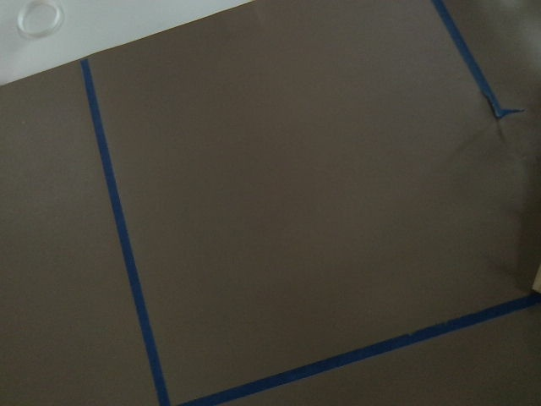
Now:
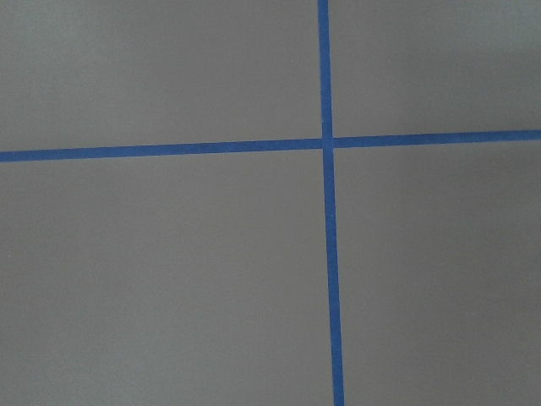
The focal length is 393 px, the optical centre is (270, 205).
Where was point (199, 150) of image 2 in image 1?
out of view
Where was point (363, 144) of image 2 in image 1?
out of view
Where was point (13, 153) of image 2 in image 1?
out of view
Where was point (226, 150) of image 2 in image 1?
out of view
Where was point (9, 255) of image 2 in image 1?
out of view
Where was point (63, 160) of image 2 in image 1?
out of view
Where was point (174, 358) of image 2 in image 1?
out of view
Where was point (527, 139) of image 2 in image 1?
[357, 364]
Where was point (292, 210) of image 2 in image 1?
out of view
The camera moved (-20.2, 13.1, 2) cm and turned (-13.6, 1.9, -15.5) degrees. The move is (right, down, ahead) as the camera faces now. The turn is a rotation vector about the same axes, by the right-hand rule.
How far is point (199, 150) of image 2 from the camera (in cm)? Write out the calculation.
In image 1: out of view, so can't triangulate
Estimated depth: about 37.1 cm
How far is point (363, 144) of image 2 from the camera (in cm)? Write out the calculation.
In image 1: out of view, so can't triangulate
Estimated depth: about 36.7 cm
